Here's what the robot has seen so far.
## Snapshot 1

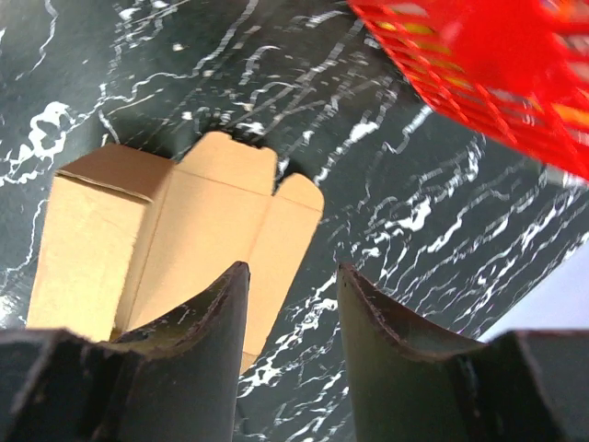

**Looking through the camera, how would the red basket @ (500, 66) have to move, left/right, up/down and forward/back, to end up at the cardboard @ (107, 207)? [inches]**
8.2 left, 2.8 down, 0.8 forward

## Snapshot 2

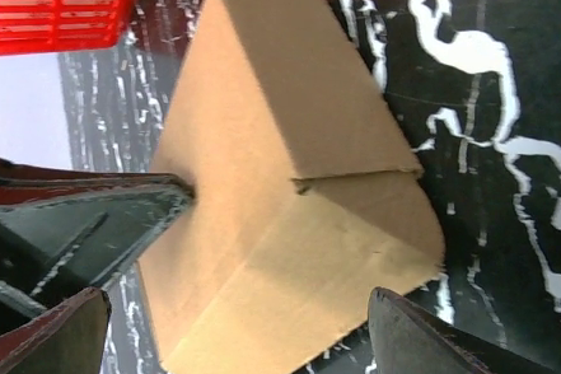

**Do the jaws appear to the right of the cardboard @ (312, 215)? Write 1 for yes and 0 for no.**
0

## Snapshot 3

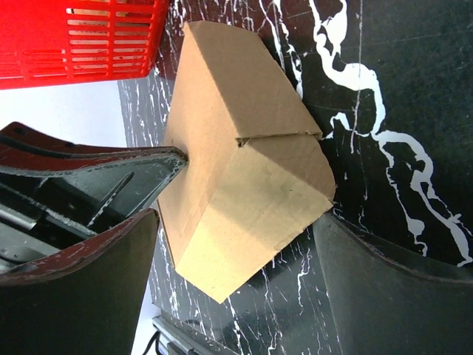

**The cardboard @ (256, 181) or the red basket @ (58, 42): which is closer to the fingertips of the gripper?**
cardboard

